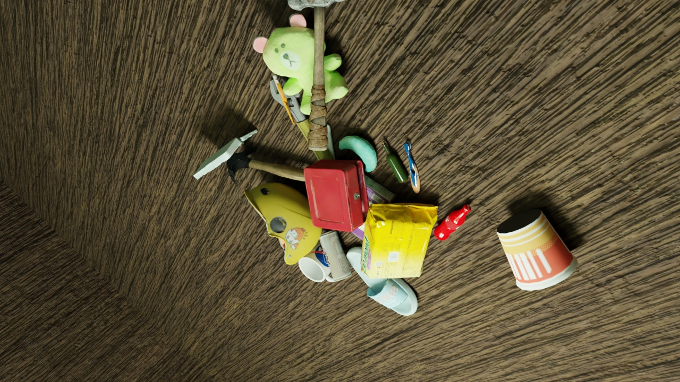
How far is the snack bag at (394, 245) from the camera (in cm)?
115.8
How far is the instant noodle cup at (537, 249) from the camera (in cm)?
97.1
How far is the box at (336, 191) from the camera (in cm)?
114.4
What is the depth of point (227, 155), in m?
1.31
